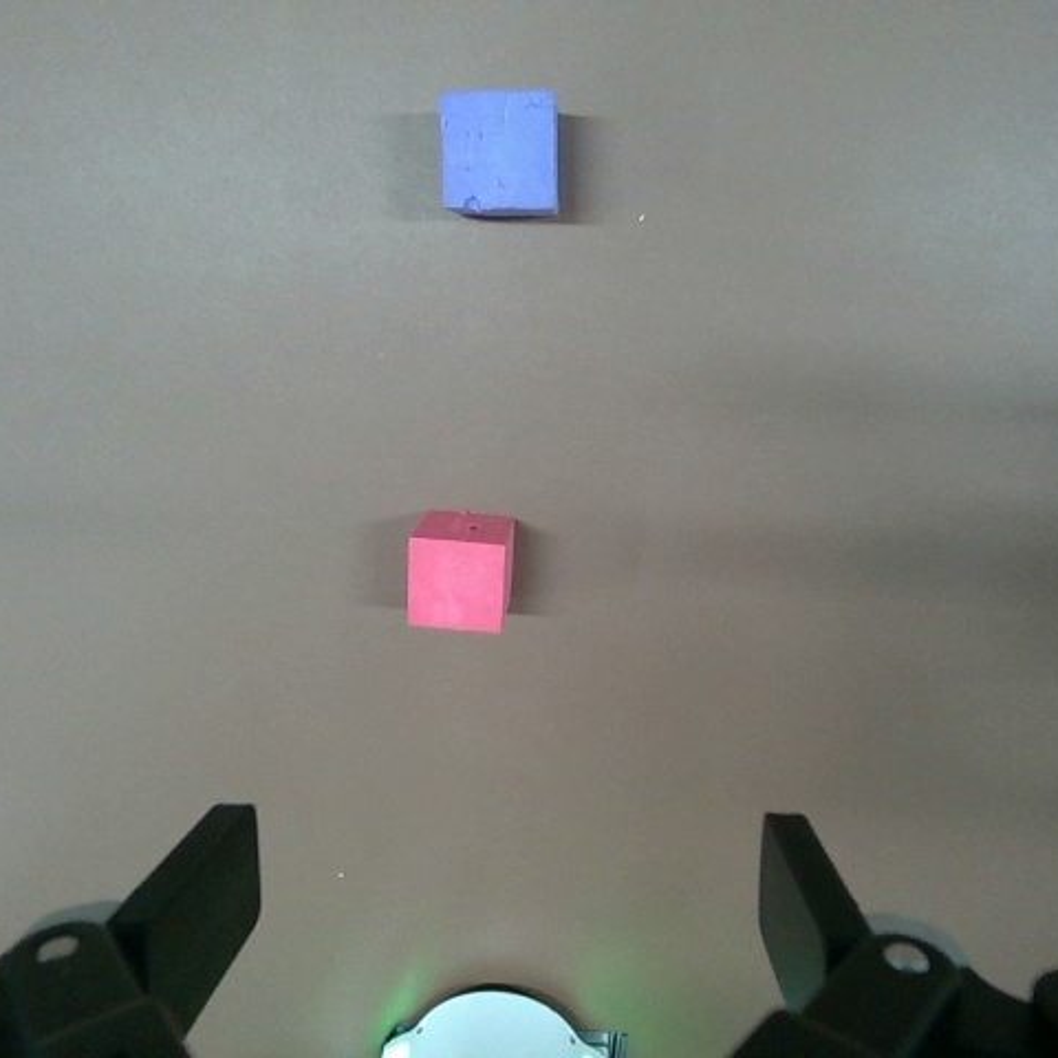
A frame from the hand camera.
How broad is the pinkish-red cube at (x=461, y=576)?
6.4 centimetres.
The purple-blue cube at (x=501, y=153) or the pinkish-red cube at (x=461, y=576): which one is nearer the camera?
The purple-blue cube.
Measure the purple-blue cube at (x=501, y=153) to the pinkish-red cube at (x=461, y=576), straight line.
24.3 centimetres.
